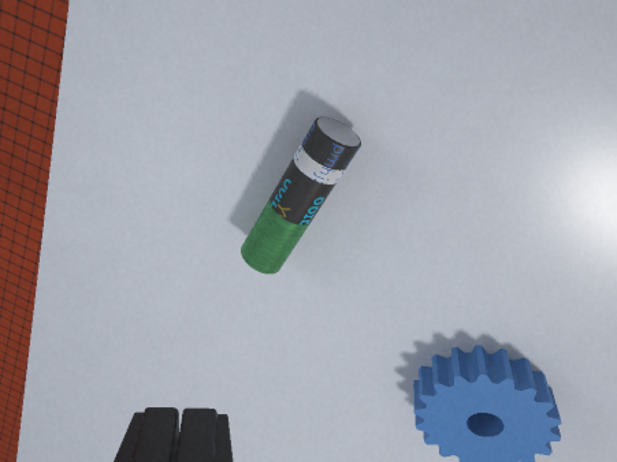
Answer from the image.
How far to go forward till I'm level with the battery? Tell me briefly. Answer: Approximately 9.3 cm.
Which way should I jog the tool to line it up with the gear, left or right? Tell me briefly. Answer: My answer: right.
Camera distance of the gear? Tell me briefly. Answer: Its depth is about 21.9 cm.
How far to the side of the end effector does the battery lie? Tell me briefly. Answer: About 3.4 cm to the right, I think.
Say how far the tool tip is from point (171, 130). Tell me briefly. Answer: Around 13.1 cm to point (171, 130).
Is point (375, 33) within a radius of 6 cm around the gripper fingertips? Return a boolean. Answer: false
